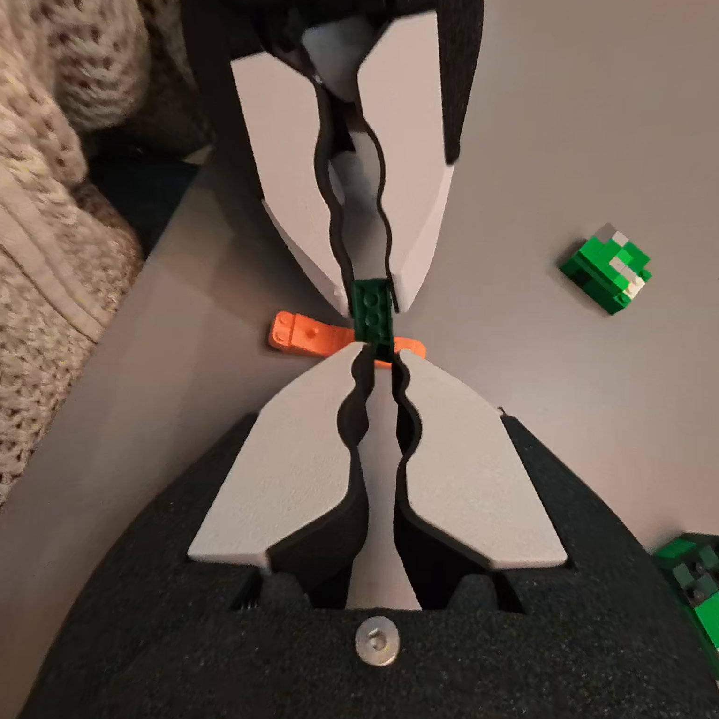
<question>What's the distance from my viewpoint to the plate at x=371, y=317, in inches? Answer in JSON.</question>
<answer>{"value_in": 6.2}</answer>
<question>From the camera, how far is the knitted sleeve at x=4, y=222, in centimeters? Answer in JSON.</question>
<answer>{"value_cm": 14.0}</answer>
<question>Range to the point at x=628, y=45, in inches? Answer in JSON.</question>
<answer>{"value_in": 11.6}</answer>
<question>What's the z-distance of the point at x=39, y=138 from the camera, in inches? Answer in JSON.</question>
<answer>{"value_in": 6.1}</answer>
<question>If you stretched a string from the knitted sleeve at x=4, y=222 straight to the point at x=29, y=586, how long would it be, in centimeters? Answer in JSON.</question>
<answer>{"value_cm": 12.9}</answer>
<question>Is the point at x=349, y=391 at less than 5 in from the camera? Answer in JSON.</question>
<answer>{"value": true}</answer>
